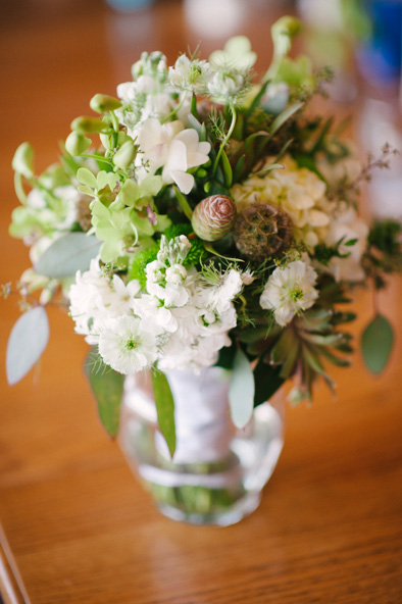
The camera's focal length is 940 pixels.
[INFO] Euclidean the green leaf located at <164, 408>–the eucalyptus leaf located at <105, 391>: 5 cm
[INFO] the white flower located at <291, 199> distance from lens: 64 cm
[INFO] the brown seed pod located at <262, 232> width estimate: 4 cm
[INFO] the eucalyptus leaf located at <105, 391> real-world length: 6 cm
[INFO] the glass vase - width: 12 cm
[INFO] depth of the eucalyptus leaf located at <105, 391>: 67 cm
